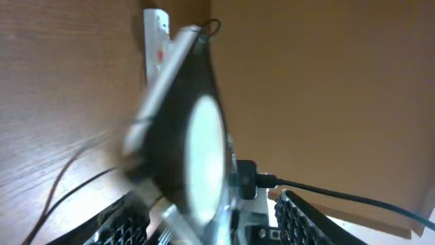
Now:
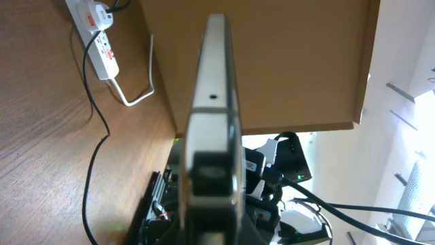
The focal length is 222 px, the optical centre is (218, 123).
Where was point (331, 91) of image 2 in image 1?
[389, 185]
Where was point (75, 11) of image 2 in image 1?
[149, 44]
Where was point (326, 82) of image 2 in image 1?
[385, 173]
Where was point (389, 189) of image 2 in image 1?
out of view
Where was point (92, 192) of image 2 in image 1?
hidden
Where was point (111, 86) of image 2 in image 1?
hidden
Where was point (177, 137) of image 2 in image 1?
hidden
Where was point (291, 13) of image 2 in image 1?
[360, 91]
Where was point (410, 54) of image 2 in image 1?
out of view
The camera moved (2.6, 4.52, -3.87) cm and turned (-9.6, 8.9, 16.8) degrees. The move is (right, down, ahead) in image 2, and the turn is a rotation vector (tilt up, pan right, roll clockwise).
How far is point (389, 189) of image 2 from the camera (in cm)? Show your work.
In image 1: out of view, so can't triangulate
Depth ≈ 287.0 cm
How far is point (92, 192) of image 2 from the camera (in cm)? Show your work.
In image 1: hidden, so can't triangulate
Depth ≈ 42.1 cm
